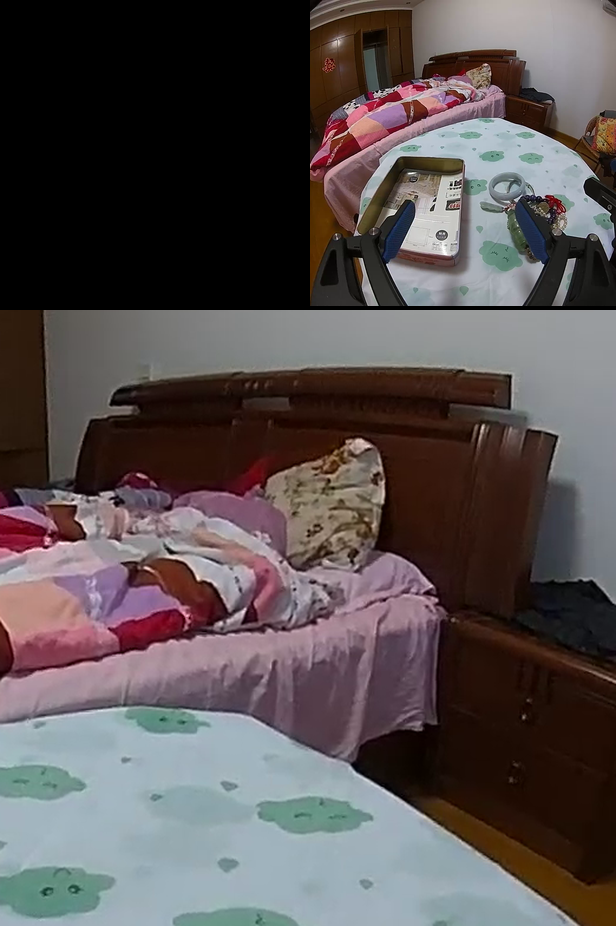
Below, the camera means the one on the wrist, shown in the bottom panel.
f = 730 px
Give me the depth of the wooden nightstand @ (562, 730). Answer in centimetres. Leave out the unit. 151.6
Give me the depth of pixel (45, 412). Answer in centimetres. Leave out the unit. 361.8
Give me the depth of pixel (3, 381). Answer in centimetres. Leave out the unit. 339.3
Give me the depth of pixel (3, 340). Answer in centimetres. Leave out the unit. 335.2
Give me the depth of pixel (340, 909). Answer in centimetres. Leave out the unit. 34.6
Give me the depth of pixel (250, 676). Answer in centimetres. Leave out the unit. 132.6
